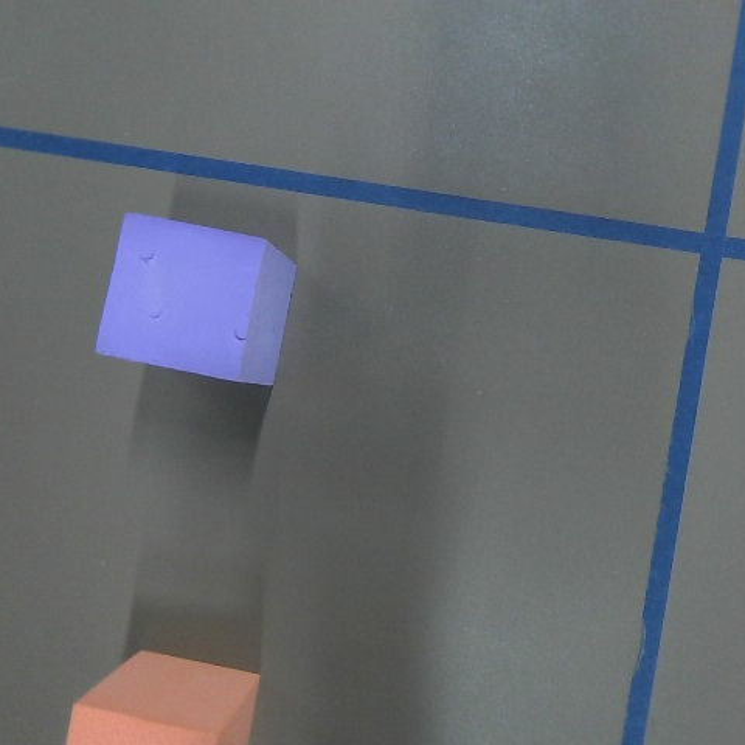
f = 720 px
Input: How far is the orange block near (159,699) to the purple block near (197,298)? Tell me briefly.
Output: The distance is about 0.170 m.
Input: Set the gripper width for the purple block near (197,298): how wide is it? Tell me briefly.
Output: Maybe 0.076 m.
